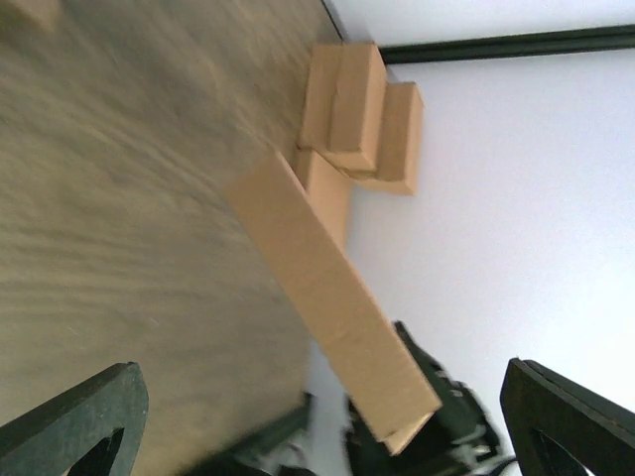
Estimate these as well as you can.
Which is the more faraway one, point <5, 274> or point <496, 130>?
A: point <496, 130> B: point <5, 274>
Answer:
A
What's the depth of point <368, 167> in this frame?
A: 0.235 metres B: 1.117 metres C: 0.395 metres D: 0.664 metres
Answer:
D
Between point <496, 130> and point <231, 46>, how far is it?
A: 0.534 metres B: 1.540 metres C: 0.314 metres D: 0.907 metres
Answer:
A
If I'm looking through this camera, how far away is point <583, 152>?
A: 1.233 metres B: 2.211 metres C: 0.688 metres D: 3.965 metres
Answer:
C
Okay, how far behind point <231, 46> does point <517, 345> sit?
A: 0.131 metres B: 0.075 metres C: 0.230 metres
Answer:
C
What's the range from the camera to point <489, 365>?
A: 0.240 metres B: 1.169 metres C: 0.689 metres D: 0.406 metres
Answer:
C
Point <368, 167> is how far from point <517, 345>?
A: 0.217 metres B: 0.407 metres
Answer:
B
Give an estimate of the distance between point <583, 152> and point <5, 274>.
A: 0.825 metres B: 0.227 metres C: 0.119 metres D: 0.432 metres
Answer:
A
